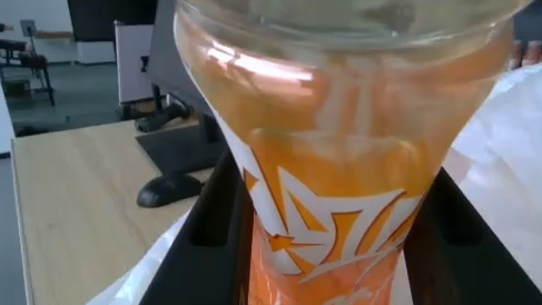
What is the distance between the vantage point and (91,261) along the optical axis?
443 mm

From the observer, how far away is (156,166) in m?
0.721

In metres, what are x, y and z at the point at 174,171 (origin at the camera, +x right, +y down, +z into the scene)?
(-0.176, 0.036, 0.686)

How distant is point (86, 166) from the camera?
723mm

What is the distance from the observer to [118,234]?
50.7 centimetres

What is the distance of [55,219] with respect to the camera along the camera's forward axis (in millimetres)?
539

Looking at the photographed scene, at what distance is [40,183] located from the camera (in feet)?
2.154

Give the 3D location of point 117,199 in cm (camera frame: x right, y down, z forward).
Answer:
(-24.7, 7.7, 60.9)

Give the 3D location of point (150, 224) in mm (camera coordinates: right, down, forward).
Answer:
(-169, 102, 530)

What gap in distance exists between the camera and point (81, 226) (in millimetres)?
524

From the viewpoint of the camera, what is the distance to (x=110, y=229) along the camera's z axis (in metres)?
0.516

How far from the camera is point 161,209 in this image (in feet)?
1.870

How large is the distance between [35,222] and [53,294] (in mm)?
185
